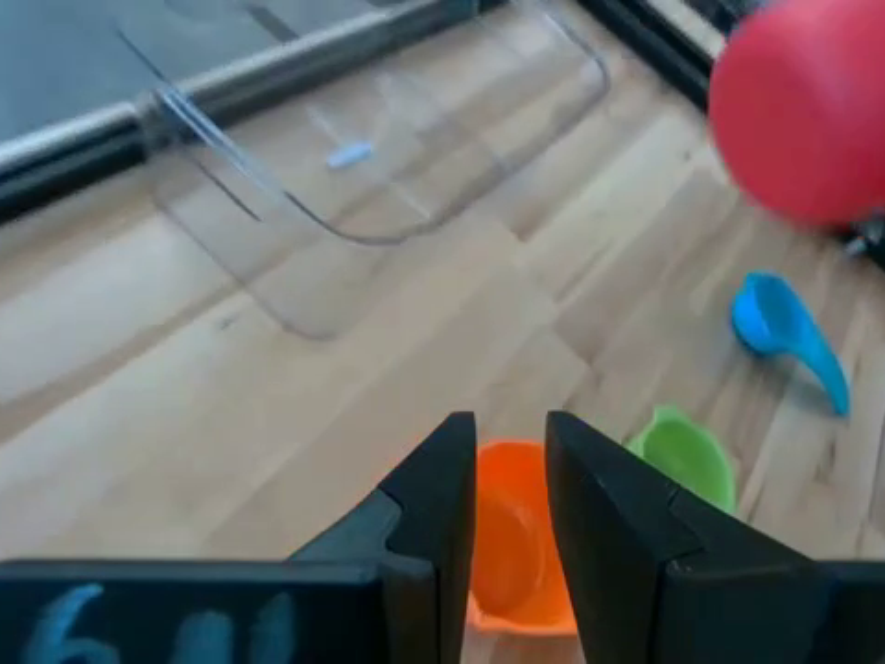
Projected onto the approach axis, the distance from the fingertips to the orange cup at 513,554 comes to 15.4 centimeters.
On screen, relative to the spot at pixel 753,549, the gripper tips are higher.
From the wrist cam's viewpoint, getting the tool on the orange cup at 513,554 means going down.
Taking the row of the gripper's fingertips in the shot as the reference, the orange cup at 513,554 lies below it.
